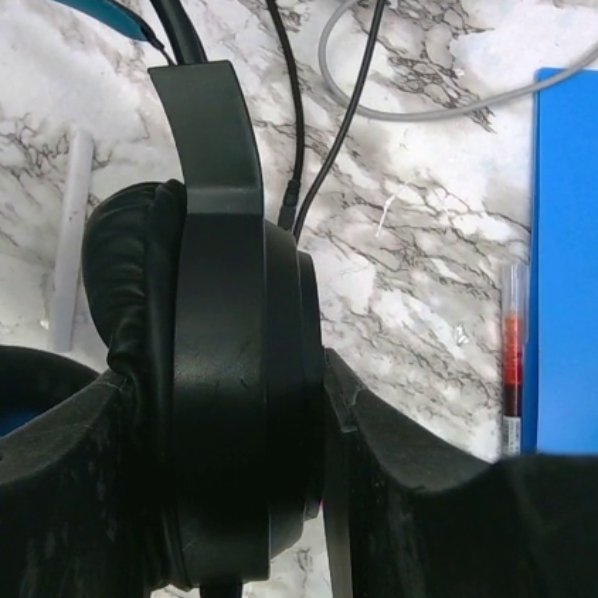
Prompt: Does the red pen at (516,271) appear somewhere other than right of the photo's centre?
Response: no

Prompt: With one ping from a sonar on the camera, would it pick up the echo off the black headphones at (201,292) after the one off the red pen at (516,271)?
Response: no

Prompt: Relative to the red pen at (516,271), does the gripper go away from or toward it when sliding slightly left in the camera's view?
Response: away from

